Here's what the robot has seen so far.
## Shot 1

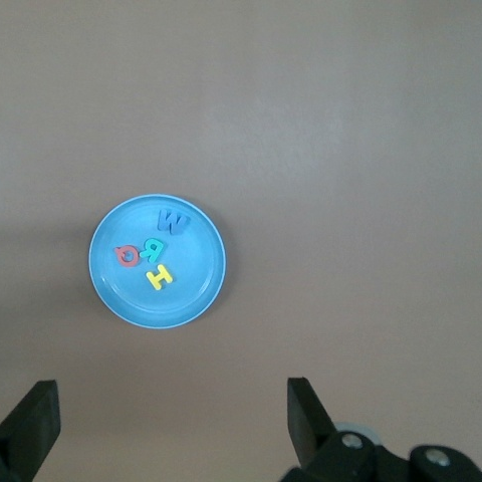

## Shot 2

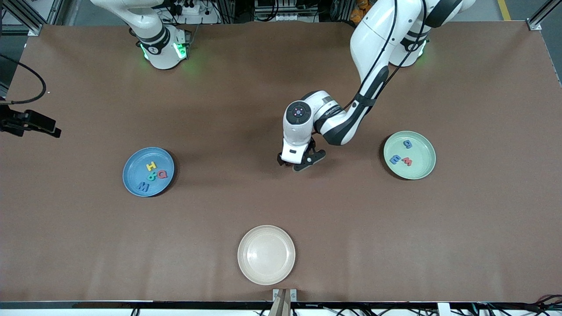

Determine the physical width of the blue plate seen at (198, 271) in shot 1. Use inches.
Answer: around 7.8in
